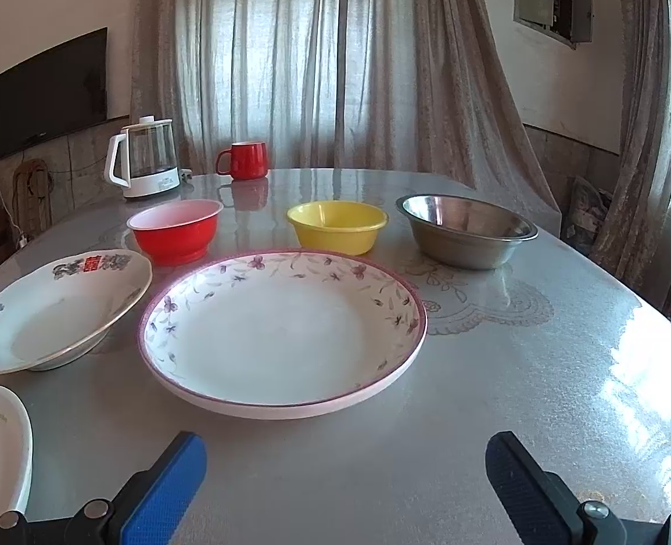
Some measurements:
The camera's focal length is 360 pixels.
Compare the spot at pixel (256,291) with the spot at pixel (420,167): which one is closer to the camera?
the spot at pixel (256,291)
Give the depth of the spot at pixel (518,46) relative to the camera. Report lengths in millimeters. A rough figure will do. Write numbers in words.
one thousand eight hundred five millimetres
I'd like the distance from the camera to the spot at pixel (270,522). Report lengths in millimeters. A rough figure will do. Write numbers in words.
one hundred thirty-three millimetres
How far back from the lens is the spot at pixel (612,212) (millimeters)? A rough figure will do. Write numbers in words.
one thousand seven hundred eighty millimetres
Please report the distance between the lens and the spot at pixel (631,355). Report lengths in millimeters. A rough figure will do. Write numbers in words.
two hundred fifty-five millimetres
